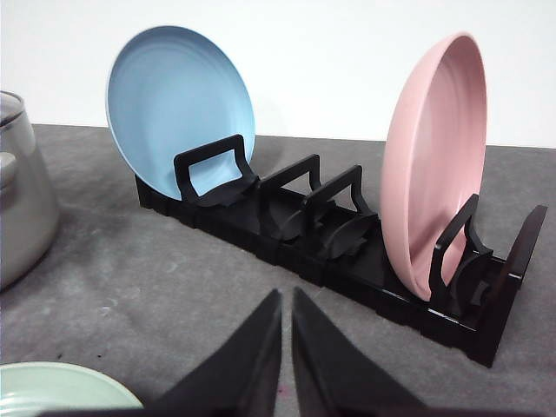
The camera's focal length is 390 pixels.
point (x=520, y=300) camera distance ... 336 mm
the pink plate at (x=433, y=166)/the blue plate at (x=181, y=112) farther from lens ... the blue plate
camera depth of point (x=517, y=226) ... 441 mm
camera-to-black dish rack at (x=347, y=252) distance ... 373 mm
point (x=84, y=69) vs point (x=25, y=310) nearer ... point (x=25, y=310)
measured depth of point (x=176, y=21) ... 669 mm
